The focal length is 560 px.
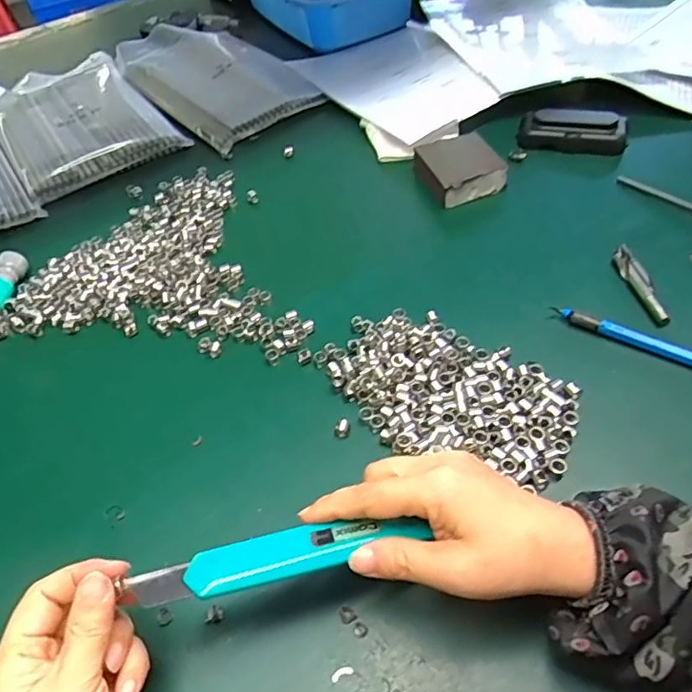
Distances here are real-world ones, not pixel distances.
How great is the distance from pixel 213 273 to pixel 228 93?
0.350m

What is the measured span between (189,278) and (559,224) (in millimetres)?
378

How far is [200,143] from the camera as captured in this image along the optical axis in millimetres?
676

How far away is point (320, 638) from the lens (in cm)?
30.9

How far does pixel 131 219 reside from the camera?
581 millimetres

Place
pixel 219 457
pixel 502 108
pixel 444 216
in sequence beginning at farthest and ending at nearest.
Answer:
pixel 502 108 → pixel 444 216 → pixel 219 457

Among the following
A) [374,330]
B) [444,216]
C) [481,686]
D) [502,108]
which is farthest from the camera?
[502,108]

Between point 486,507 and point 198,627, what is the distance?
0.181 meters

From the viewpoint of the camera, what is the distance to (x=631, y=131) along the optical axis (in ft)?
2.084

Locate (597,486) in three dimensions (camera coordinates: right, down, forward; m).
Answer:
(0.205, 0.114, 0.460)

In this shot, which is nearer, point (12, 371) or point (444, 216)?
point (12, 371)

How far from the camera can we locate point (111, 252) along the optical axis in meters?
0.546

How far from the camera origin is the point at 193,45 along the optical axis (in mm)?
828

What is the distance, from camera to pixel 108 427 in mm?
425

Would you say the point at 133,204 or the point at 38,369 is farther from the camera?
the point at 133,204

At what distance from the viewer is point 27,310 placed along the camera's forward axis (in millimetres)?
501

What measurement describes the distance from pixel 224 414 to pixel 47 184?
0.394 meters

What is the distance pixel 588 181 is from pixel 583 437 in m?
0.277

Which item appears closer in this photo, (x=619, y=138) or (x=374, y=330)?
(x=374, y=330)

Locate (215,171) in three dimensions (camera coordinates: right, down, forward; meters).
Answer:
(-0.145, -0.194, 0.630)

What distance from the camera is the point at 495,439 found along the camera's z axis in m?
0.373

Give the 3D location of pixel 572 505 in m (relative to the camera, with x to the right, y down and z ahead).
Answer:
(0.115, 0.081, 0.286)

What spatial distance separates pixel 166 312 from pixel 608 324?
1.169 feet
